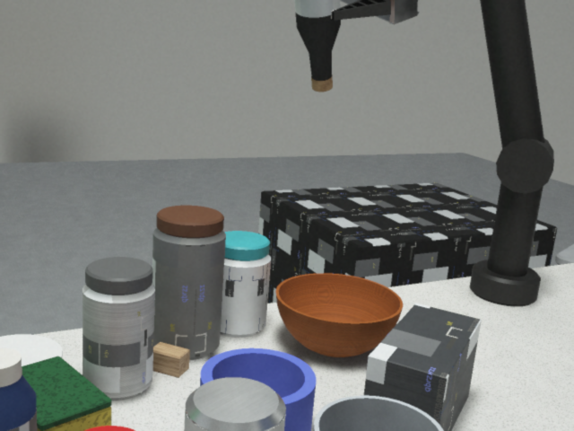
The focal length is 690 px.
> Is the jar located at (188, 277) more remote from the camera than the bowl located at (338, 306)? Reply YES or NO.
NO
> The box located at (426, 362) is less than 10 in from camera, true? Reply YES or NO.
NO
> I need to know which is nearer the camera, the spot at (181, 384) or the spot at (41, 183).
I'd say the spot at (181, 384).
> Can you tell how far the spot at (426, 201) is from the camera?
I'd estimate 80 in.
> Between the box located at (426, 362) and the jar located at (188, 277), what's the distance?
Close to 9 in.
> Find the real distance, not the image one, between the spot at (426, 201) and the bowl located at (338, 306).
About 52 in, straight-line.
